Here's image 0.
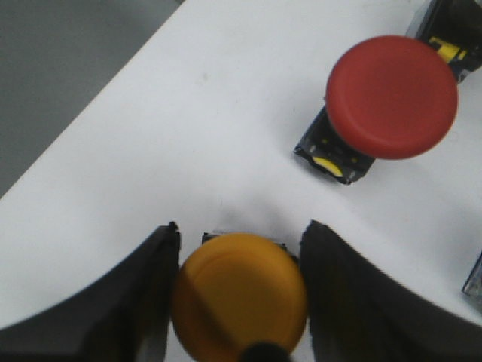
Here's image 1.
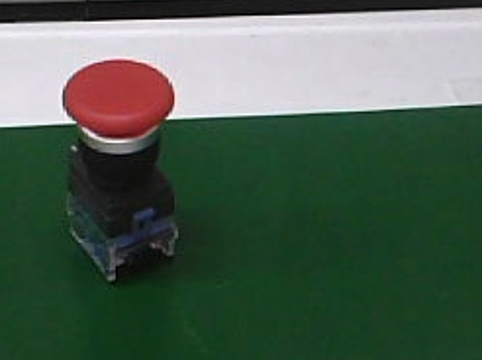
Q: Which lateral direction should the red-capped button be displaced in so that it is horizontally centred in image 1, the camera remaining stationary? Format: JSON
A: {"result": "right"}
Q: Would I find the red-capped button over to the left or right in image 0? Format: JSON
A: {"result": "right"}
